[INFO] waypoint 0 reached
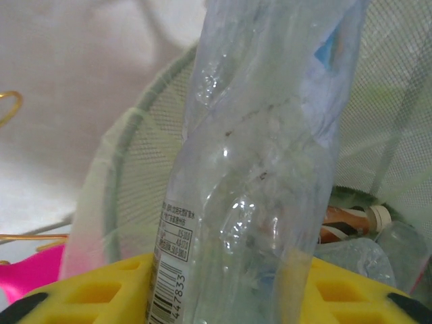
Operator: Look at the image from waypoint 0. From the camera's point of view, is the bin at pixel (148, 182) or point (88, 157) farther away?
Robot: Point (88, 157)
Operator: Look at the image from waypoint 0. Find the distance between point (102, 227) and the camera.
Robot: About 12.6 centimetres
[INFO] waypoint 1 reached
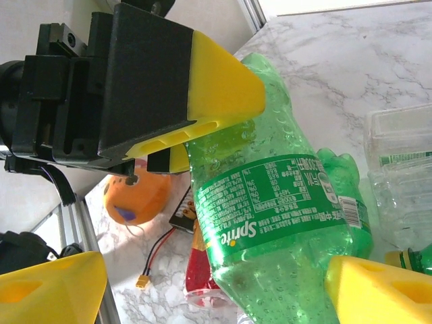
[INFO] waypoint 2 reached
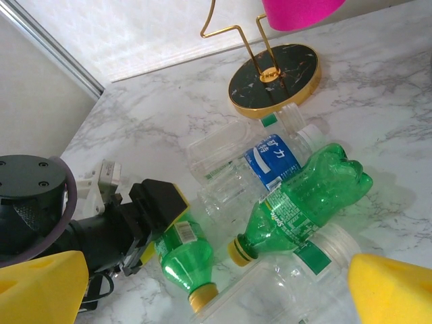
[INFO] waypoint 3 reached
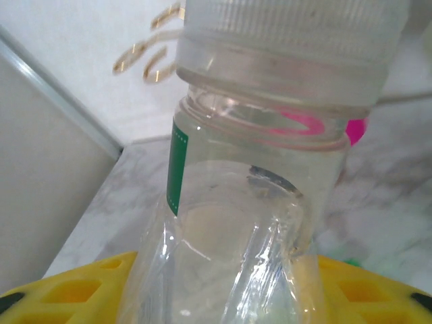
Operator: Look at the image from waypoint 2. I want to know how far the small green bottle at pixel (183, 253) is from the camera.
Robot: About 28.4 centimetres
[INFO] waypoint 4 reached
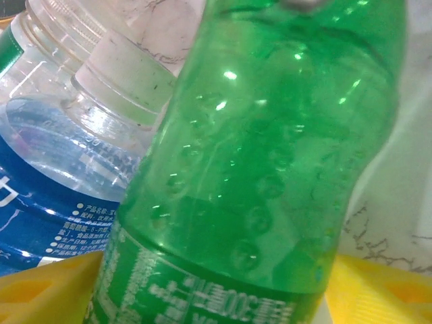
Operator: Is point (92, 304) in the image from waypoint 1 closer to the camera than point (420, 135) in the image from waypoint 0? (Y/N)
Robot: Y
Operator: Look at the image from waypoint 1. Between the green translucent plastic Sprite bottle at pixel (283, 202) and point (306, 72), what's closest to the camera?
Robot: The green translucent plastic Sprite bottle at pixel (283, 202)
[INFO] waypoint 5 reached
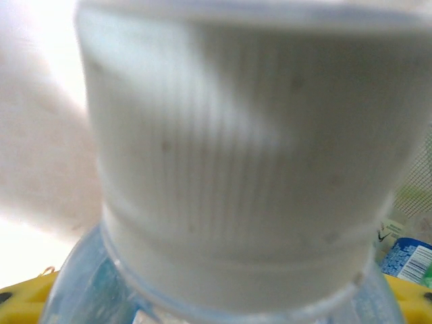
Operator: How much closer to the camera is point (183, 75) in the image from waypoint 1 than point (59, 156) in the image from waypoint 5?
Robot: 27.4 centimetres
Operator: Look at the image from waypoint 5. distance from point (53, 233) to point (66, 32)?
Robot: About 33.9 centimetres
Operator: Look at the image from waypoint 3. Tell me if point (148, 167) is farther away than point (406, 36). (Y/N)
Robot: Y
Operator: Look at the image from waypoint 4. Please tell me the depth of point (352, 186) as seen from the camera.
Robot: About 8.8 centimetres
